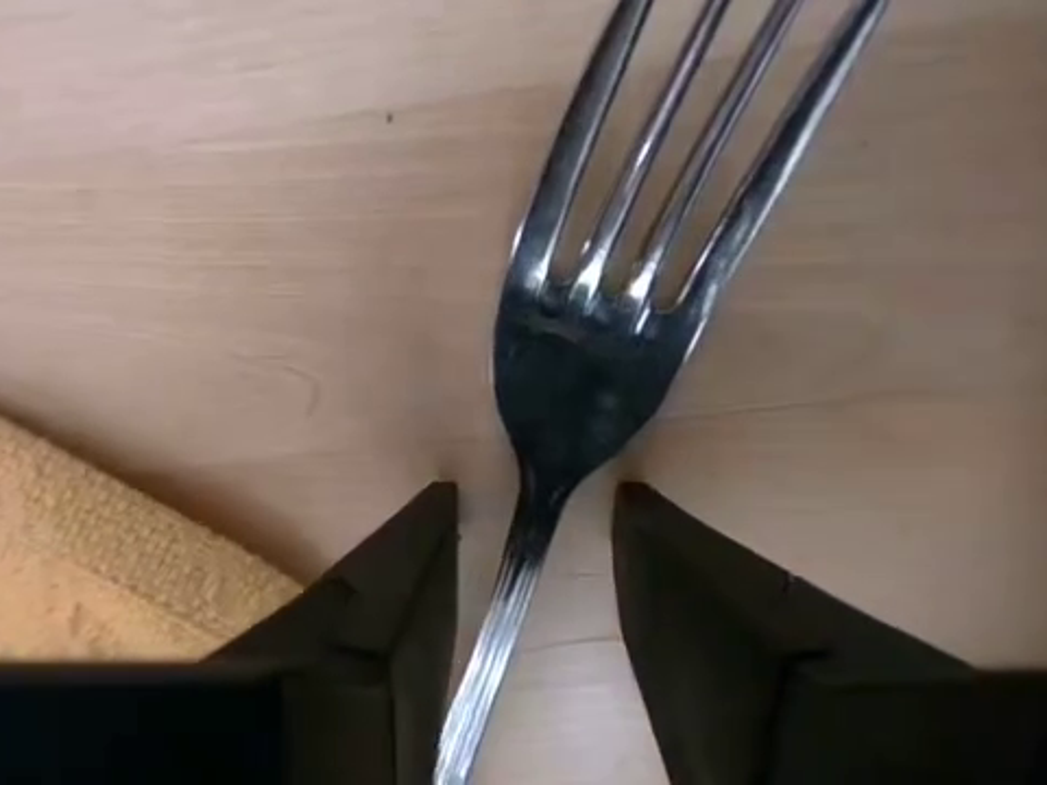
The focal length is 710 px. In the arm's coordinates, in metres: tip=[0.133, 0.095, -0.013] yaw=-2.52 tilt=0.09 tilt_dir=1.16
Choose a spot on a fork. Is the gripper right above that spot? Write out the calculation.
Fork: pixel (598, 358)
Going straight down, the gripper lands at: (544, 507)
Error right in the picture: about 0.006 m
Error up in the picture: about 0.028 m
Picture right, in the arm's axes = (cos(yaw), sin(yaw)) = (cos(-2.52), sin(-2.52)) = (-0.813, -0.582)
Picture up, in the arm's axes = (-sin(yaw), cos(yaw)) = (0.582, -0.813)
Move = error right * picture right + error up * picture up = 0.006 * (-0.813, -0.582) + 0.028 * (0.582, -0.813) = (0.011, -0.026) m
Target = tip + move = (0.133, 0.095) + (0.011, -0.026) = (0.144, 0.069) m
Distance to move = sqrt(0.011^2 + (-0.026)^2) = 0.028 m
Lined up (within 0.02 m)? 0.028 >= 0.02, so no
